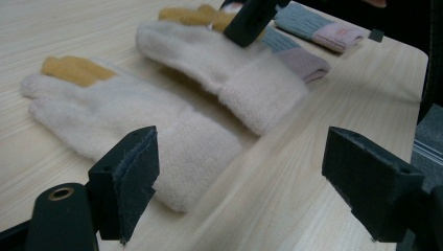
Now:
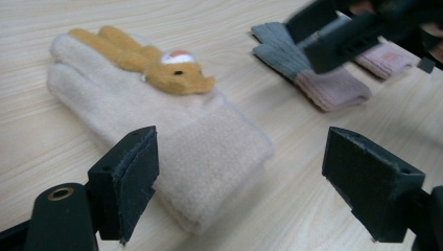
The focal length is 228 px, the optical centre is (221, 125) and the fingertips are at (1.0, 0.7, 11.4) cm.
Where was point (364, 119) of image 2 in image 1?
[328, 90]
